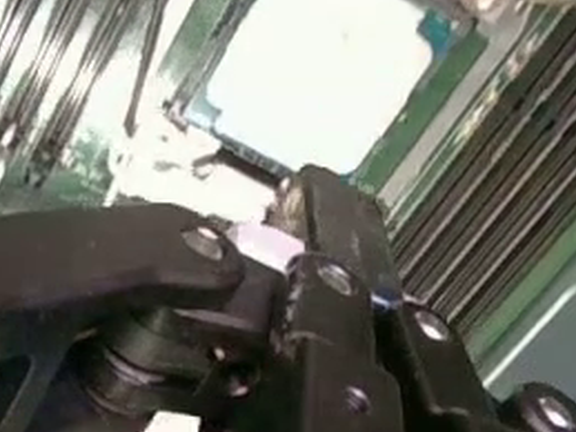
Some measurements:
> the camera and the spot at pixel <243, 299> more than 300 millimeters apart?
no
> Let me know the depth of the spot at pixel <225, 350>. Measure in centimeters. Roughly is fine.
About 11 centimeters from the camera.
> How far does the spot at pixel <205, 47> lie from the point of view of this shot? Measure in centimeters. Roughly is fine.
Approximately 21 centimeters.
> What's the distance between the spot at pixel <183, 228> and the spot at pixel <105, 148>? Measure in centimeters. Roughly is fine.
Roughly 12 centimeters.
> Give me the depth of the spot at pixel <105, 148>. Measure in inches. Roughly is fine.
It's 9 inches away.
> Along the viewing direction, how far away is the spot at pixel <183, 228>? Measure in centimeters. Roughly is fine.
11 centimeters, roughly.
